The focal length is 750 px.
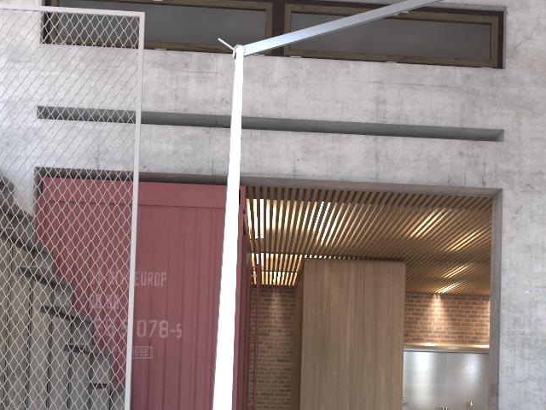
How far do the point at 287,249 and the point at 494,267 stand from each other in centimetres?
442

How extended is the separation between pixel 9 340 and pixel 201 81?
2.93 meters

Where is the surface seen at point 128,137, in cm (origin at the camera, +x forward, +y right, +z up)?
(718, -131, 59)

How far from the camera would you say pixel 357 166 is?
7.14 meters

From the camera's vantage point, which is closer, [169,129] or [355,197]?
[169,129]

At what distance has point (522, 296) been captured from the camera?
6.87 m

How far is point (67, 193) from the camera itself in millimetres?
7151

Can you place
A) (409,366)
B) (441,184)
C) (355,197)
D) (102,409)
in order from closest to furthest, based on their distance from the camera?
(102,409) → (441,184) → (355,197) → (409,366)

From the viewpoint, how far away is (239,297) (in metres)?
6.94

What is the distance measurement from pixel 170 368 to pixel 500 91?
159 inches

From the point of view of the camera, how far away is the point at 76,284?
6970 mm

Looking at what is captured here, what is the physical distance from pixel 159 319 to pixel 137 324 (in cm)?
21

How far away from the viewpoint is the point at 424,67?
737 cm

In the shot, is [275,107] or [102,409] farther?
[275,107]

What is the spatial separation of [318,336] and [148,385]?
427 centimetres

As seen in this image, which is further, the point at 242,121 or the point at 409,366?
the point at 409,366

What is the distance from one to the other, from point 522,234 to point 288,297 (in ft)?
26.7

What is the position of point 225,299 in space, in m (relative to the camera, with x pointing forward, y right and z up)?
(3.02, -0.19, -0.38)

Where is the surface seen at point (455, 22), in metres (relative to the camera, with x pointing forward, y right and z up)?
(7.59, 1.76, 1.71)

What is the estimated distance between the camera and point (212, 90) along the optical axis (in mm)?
7291

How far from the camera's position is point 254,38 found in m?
7.52

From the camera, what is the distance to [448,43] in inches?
297

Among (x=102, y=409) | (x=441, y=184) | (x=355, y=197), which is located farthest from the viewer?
(x=355, y=197)
